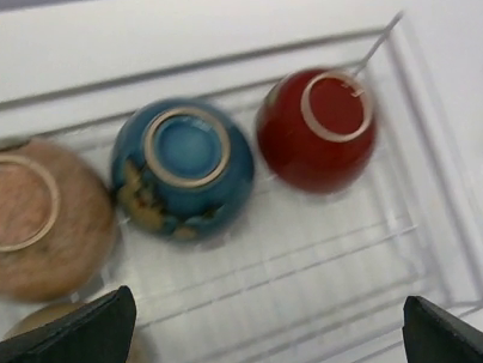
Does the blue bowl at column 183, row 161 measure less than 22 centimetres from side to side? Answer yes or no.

yes

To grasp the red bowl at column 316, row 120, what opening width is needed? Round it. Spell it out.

ten centimetres

